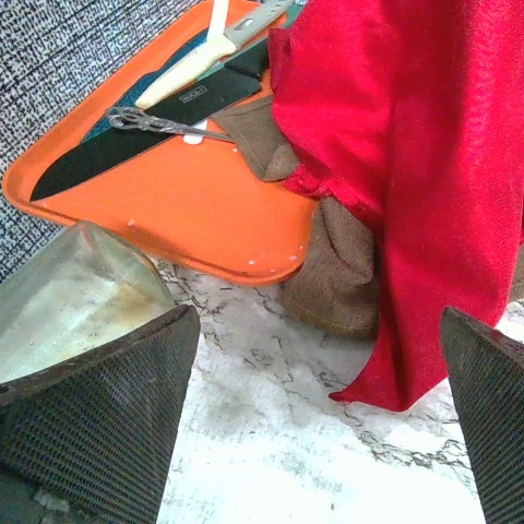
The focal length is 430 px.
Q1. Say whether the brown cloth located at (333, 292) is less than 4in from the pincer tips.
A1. yes

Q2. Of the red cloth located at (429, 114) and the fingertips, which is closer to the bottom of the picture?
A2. the fingertips

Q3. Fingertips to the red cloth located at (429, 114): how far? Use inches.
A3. about 4.8in

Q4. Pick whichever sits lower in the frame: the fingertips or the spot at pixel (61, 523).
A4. the spot at pixel (61, 523)

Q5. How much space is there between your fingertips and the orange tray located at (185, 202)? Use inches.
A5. about 6.7in

